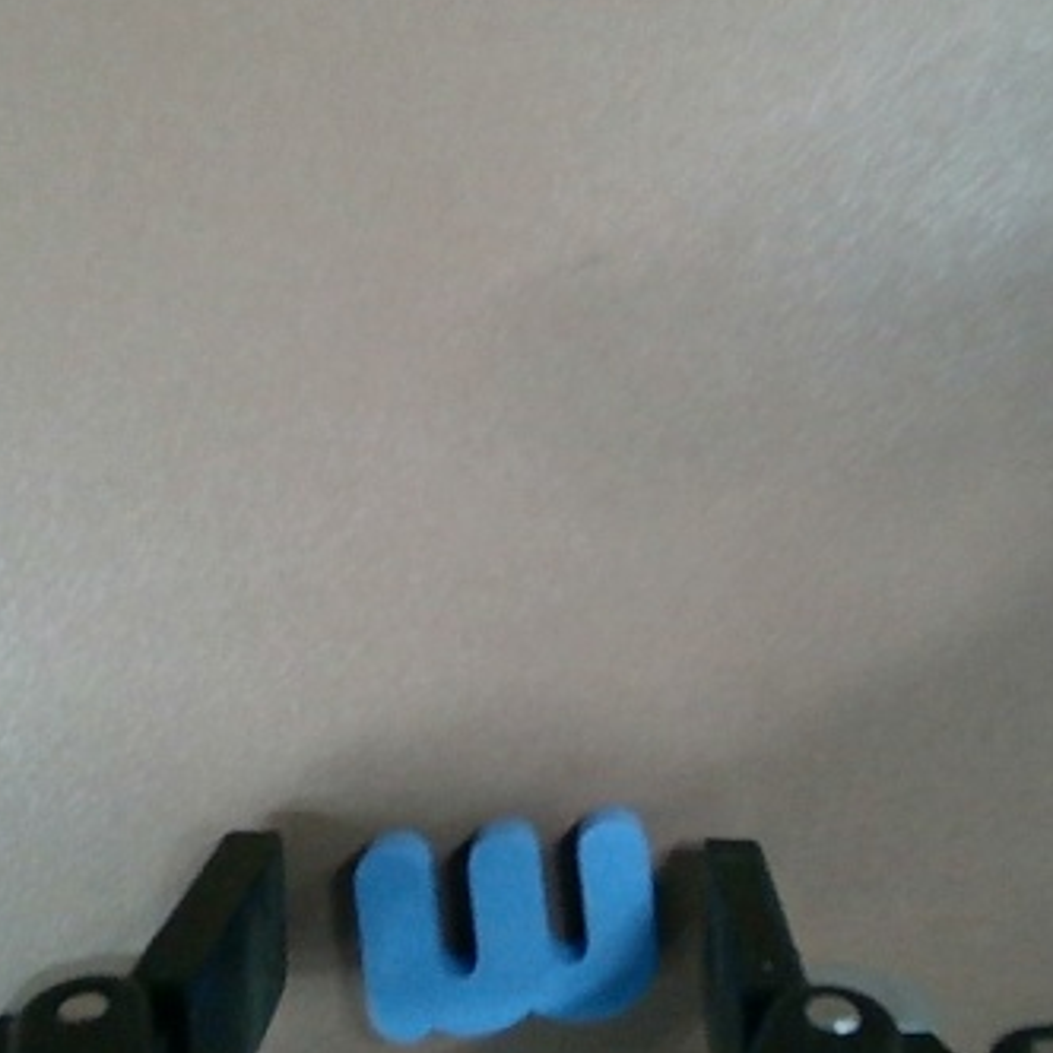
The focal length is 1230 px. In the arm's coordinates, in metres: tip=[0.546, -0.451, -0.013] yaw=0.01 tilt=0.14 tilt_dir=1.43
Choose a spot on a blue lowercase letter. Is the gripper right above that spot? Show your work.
Blue lowercase letter: pixel (499, 930)
Going straight down, the gripper lands at: (491, 935)
Offset right in the picture ≈ 0.002 m
Offset up in the picture ≈ 0.004 m
Picture right, in the arm's axes = (cos(yaw), sin(yaw)) = (cos(0.01), sin(0.01)) = (1.000, 0.010)
Picture up, in the arm's axes = (-sin(yaw), cos(yaw)) = (-0.010, 1.000)
Move = offset right × picture right + offset up × picture up = 0.002 × (1.000, 0.010) + 0.004 × (-0.010, 1.000) = (0.002, 0.004) m
Target = tip + move = (0.546, -0.451) + (0.002, 0.004) = (0.548, -0.447) m
Distance to move = √(0.002² + 0.004²) = 0.004 m
Lined up (within 0.02 m)? 0.004 < 0.02, so yes
